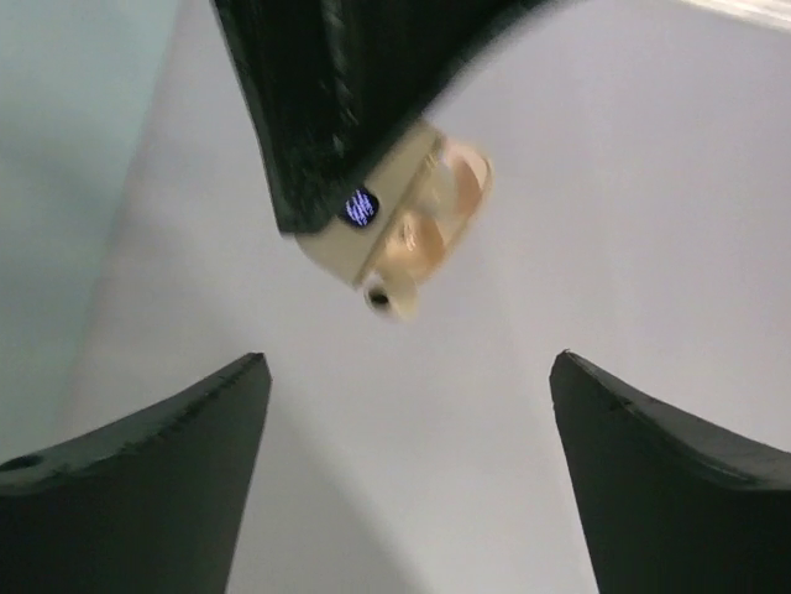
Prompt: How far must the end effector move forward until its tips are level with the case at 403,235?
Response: Roughly 3.1 centimeters ahead of the tips.

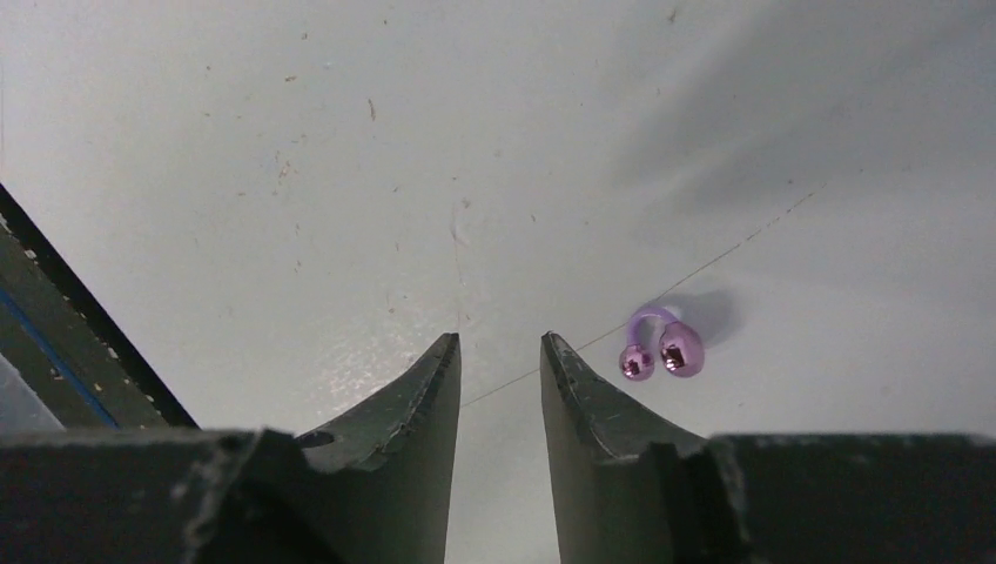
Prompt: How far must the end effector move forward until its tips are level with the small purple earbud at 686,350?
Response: Roughly 1.0 centimeters ahead of the tips.

